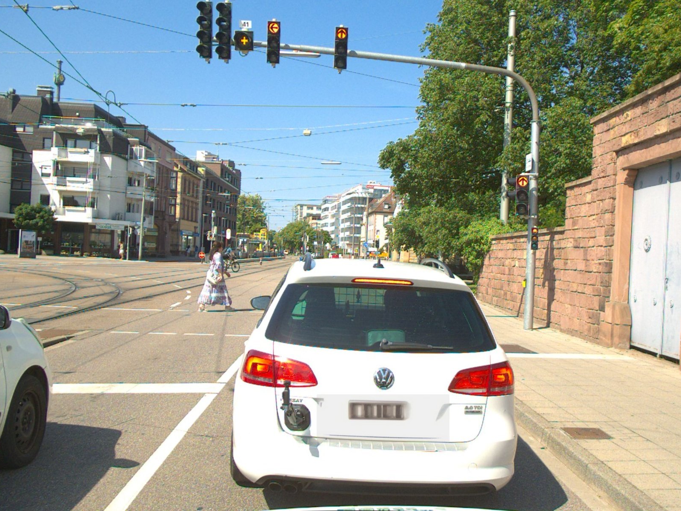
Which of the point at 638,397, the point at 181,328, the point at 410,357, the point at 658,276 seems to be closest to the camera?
the point at 410,357

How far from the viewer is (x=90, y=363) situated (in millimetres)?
9045

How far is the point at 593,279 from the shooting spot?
1252cm

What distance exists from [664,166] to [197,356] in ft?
24.9

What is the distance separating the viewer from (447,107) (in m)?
23.3

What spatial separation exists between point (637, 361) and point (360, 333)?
7579mm

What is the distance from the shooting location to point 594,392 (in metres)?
7.28

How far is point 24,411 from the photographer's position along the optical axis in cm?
474

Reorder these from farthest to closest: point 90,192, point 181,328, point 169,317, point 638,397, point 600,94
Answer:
point 90,192
point 600,94
point 169,317
point 181,328
point 638,397

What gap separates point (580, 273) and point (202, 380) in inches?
328

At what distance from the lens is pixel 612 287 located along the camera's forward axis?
38.6ft

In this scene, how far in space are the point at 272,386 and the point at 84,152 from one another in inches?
2764

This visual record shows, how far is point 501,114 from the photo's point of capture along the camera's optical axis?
1032 inches

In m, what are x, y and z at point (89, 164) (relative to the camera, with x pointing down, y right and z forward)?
(-8.81, -25.46, 70.32)

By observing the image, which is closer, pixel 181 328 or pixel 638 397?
pixel 638 397

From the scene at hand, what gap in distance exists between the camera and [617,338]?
11.4 meters

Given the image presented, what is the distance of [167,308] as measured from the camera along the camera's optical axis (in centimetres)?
1733

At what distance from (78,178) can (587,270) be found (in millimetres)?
65943

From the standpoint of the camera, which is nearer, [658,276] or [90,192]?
[658,276]

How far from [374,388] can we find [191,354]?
6.65m

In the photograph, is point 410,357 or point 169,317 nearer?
point 410,357

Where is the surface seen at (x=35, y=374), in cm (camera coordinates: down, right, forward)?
(82, -220, 500)

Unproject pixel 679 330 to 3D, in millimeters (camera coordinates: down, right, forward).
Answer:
(1034, 4921, 9873)
